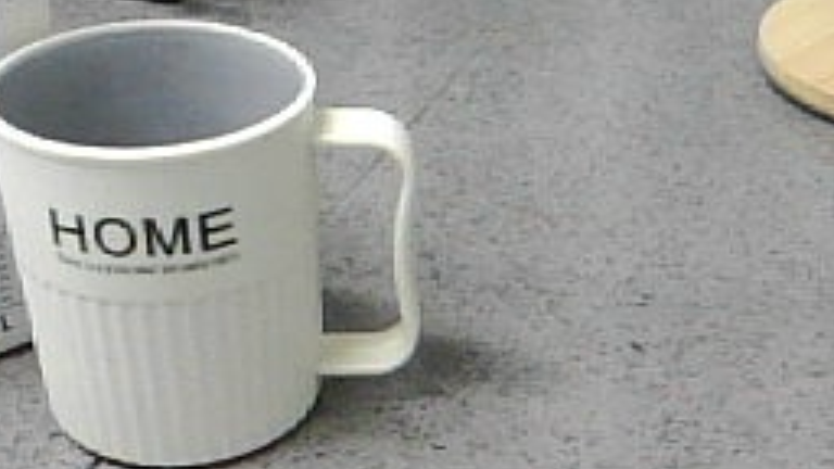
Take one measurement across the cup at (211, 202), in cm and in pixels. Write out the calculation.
True size ≈ 11.7 cm
Edges: (169, 21), (267, 443)
Size in pixels = √((267 − 169)² + (443 − 21)²) = 433 px
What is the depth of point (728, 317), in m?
0.499
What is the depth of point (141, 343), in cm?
40.6
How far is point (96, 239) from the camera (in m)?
0.387
